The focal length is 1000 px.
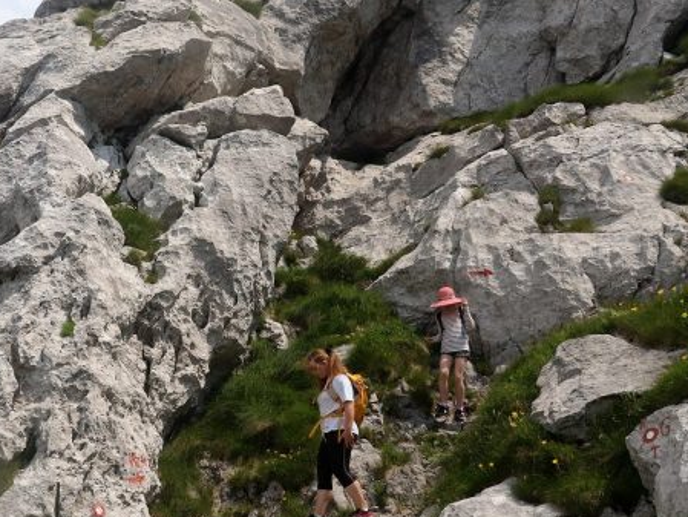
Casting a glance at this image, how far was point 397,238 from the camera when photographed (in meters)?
25.6

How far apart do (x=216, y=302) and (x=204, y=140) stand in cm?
586

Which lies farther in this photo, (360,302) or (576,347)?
(360,302)

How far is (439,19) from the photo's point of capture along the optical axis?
3501 centimetres

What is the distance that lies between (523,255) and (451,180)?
4.49 metres

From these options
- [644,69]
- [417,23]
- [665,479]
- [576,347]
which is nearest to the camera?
[665,479]

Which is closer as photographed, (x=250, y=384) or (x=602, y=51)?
(x=250, y=384)

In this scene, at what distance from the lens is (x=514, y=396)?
17.5 m

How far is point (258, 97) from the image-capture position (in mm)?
27527

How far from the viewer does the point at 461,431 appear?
60.2 ft

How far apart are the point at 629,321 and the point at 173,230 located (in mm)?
9583

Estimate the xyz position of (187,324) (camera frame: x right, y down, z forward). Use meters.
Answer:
(-3.19, 1.35, 20.32)

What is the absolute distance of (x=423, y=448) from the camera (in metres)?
18.7

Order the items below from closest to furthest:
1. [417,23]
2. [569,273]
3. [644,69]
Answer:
[569,273] → [644,69] → [417,23]

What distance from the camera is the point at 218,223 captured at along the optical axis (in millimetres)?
22657

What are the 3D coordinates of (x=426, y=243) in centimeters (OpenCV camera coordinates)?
(188, -37, 2355)

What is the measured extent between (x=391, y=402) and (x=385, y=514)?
3287 mm

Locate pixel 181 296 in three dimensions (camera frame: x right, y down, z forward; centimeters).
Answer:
(-335, 79, 2047)

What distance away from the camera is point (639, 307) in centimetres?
1903

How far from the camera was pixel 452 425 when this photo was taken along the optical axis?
1921 cm

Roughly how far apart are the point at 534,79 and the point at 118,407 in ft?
65.7

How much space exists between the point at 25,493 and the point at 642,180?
50.3 ft

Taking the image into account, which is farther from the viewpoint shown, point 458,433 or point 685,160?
point 685,160
